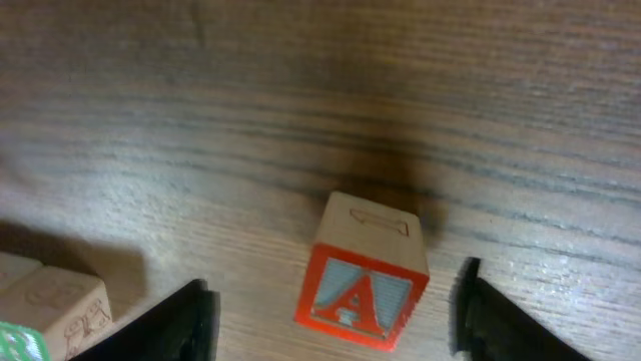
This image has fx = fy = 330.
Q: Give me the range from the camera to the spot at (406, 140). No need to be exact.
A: 10 cm
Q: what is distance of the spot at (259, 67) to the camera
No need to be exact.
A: 10 cm
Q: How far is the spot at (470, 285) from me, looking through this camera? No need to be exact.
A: 9 cm
